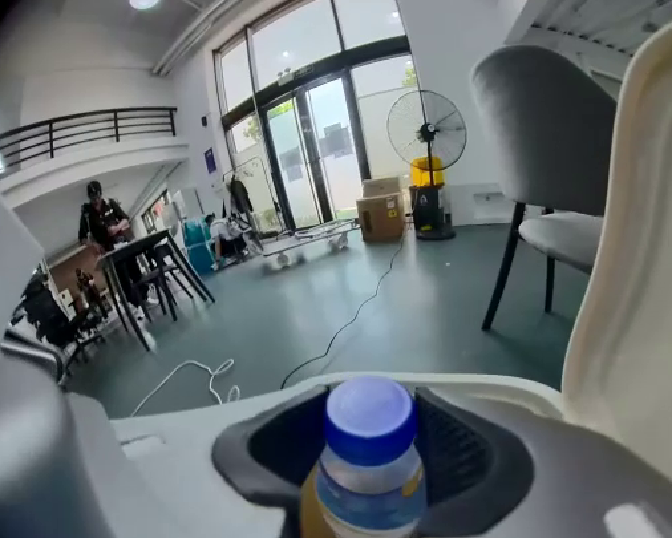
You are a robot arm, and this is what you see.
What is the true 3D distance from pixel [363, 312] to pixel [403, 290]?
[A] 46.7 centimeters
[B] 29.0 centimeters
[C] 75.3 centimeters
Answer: B
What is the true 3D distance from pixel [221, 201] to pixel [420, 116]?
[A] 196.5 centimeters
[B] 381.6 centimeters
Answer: B
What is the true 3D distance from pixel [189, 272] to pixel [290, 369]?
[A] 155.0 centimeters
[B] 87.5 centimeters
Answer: A
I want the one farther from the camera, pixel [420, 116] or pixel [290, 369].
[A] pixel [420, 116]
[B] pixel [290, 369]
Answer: A
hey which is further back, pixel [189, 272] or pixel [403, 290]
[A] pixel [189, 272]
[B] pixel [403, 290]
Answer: A
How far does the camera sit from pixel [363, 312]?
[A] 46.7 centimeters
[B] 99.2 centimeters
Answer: B
